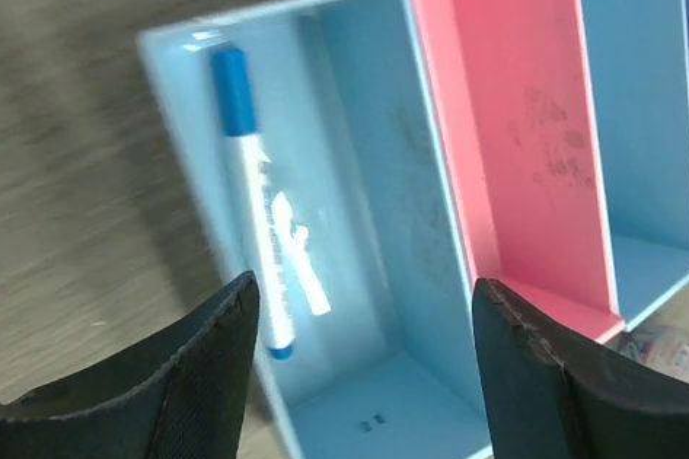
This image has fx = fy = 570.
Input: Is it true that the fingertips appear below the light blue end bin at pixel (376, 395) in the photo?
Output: no
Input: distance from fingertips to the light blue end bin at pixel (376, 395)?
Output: approximately 10.7cm
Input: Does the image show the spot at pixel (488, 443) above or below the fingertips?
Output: below
